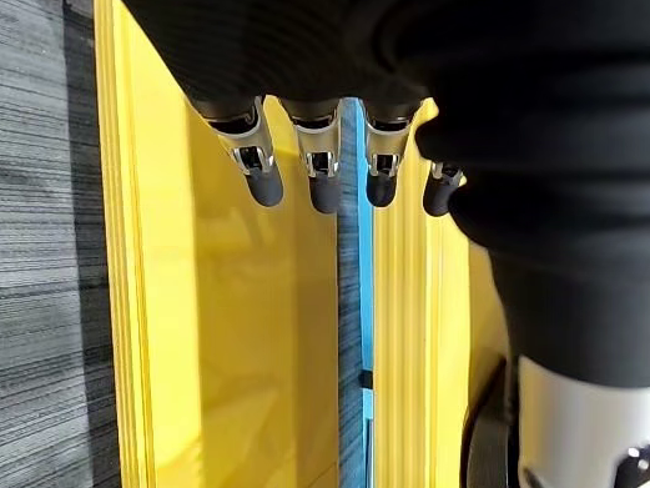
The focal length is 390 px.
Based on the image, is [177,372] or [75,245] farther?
[75,245]

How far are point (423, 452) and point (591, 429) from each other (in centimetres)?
20.7

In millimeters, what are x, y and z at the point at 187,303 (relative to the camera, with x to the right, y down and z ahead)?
(-167, 75, 479)

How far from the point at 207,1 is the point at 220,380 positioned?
508 mm

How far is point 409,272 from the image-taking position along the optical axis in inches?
9.60

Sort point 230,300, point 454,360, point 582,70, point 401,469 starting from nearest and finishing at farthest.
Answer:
point 582,70 → point 401,469 → point 454,360 → point 230,300

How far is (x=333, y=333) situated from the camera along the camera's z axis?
778 mm

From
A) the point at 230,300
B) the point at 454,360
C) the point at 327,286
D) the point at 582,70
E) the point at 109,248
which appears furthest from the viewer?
the point at 327,286

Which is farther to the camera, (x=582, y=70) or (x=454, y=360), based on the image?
(x=454, y=360)

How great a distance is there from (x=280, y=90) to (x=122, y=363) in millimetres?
424

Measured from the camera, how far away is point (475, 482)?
0.259 meters

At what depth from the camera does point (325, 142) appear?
148 mm

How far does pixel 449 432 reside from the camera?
10.02 inches

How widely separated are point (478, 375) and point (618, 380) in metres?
0.274

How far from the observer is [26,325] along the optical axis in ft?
1.652

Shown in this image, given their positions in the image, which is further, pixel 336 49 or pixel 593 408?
pixel 336 49

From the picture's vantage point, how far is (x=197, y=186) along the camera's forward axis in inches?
19.97

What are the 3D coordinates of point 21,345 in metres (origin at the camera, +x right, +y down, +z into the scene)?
(-0.377, 0.128, 0.495)

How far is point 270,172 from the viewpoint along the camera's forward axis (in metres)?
0.157

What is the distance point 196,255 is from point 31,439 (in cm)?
31.5

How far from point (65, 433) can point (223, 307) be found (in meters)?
0.273

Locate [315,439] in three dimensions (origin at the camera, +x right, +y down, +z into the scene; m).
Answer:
(-0.020, 0.370, 0.698)

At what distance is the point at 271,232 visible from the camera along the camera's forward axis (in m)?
0.628
